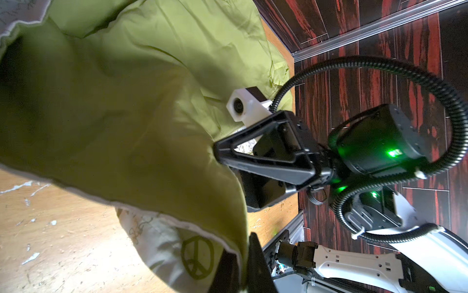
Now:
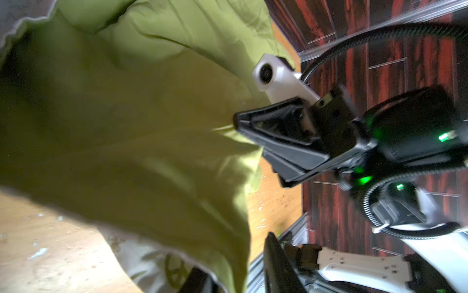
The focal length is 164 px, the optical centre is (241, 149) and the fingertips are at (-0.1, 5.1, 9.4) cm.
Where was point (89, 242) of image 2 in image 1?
[83, 246]
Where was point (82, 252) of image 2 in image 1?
[76, 256]
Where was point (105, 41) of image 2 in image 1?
[95, 46]
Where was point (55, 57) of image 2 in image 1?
[44, 63]
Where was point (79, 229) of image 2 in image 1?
[72, 233]
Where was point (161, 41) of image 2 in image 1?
[152, 51]
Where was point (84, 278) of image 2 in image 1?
[79, 281]
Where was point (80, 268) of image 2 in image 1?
[74, 271]
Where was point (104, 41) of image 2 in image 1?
[93, 47]
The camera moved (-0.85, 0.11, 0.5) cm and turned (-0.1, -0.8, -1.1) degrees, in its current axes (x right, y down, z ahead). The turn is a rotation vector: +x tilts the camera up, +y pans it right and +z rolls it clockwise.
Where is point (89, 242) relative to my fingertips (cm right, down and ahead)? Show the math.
Same point in image 1: (83, 246)
Lens distortion: small
Corrected for the turn = (83, 246) rotated by (0.1, 0.8, 1.1) degrees = (86, 241)
Parallax in x = 86 - 89 = -3 px, too small to triangulate
Depth by eye ≈ 18.9 cm
Right of the camera ≈ -17.6 cm
Down from the camera ≈ 10.0 cm
Offset = (right, down, depth) - fingertips = (-17.6, 10.0, 18.9) - (-0.1, 5.1, 9.4) = (-17.5, 4.9, 9.5) cm
Would closing now pinch that exact spot? no
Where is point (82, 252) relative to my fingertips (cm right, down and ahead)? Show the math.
Same point in image 1: (76, 256)
Lens distortion: small
Corrected for the turn = (76, 256) rotated by (0.1, 0.8, 1.1) degrees = (79, 251)
Parallax in x = 79 - 82 = -3 px, too small to triangulate
Depth by eye ≈ 18.4 cm
Right of the camera ≈ -18.0 cm
Down from the camera ≈ 10.8 cm
Offset = (right, down, depth) - fingertips = (-18.0, 10.8, 18.4) - (-0.1, 5.1, 9.4) = (-17.9, 5.7, 9.0) cm
Would closing now pinch that exact spot? no
